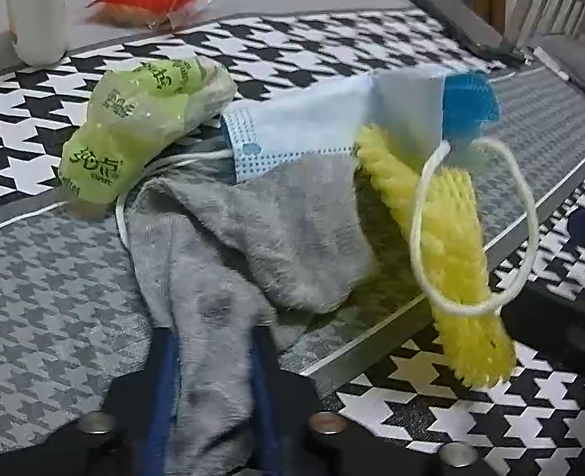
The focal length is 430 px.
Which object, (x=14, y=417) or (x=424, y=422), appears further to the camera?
(x=424, y=422)

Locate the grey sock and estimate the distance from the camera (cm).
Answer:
(242, 245), 13.8 cm

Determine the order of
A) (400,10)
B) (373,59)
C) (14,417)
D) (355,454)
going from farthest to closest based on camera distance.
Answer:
(400,10), (373,59), (14,417), (355,454)

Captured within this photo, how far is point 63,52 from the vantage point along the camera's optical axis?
21.9 cm

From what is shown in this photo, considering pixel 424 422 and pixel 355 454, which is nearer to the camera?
pixel 355 454

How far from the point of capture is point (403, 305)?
160mm

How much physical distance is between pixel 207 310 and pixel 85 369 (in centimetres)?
4.3

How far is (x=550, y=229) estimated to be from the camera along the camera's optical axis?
21.3 centimetres

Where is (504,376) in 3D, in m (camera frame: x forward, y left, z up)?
(0.124, -0.070, -0.044)

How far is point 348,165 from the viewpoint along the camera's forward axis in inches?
5.93

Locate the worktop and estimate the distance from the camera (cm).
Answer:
(38, 323), 12.2 cm

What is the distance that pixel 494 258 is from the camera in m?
0.187

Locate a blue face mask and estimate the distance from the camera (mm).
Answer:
(319, 139), 178 mm

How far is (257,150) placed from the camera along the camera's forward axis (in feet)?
0.568

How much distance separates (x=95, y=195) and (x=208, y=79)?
0.075 metres

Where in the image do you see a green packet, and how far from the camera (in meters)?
(136, 132), 0.144 meters

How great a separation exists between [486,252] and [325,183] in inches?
3.71

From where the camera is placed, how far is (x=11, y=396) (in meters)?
0.105

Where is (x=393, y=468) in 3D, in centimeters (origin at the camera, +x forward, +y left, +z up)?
(7.1, -2.0, -4.2)

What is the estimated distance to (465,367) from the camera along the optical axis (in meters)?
0.124

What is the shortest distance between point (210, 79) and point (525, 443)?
0.658ft

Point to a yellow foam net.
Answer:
[439,245]
